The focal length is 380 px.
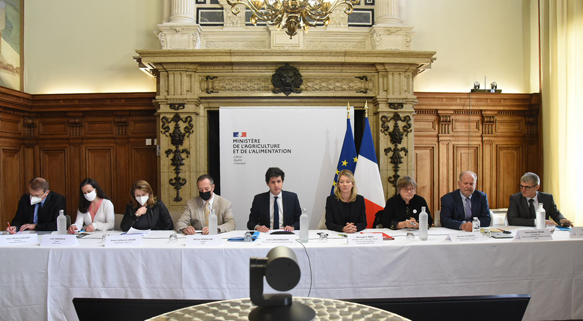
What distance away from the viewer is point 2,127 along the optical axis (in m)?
5.53

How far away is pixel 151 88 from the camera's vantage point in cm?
612

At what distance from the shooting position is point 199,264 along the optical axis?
9.20 feet

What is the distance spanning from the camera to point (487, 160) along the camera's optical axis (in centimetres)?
623

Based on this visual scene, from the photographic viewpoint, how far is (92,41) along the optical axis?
6094mm

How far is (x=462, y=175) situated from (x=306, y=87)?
2509 millimetres

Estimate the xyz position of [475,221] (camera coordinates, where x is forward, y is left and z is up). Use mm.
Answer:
(3297, -1616, -537)

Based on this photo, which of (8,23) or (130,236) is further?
(8,23)

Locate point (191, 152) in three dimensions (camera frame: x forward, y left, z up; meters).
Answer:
(5.24, 1.40, 0.12)

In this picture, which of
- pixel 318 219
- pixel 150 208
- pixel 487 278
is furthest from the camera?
pixel 318 219

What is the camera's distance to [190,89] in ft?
17.2

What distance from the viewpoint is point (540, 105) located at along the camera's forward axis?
6.14 m

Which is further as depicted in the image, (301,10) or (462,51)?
(462,51)

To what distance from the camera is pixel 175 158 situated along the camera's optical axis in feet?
17.0

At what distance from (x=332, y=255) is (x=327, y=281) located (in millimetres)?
197

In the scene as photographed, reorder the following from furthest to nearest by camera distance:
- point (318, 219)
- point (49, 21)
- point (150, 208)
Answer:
point (49, 21), point (318, 219), point (150, 208)

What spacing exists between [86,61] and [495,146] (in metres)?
6.87

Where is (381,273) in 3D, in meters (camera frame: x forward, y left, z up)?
(2.83, -0.68, -0.85)

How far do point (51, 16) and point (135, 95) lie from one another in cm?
198

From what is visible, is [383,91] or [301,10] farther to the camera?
[383,91]

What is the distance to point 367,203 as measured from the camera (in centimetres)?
481

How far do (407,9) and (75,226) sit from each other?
5731 millimetres

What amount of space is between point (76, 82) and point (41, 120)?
81 cm
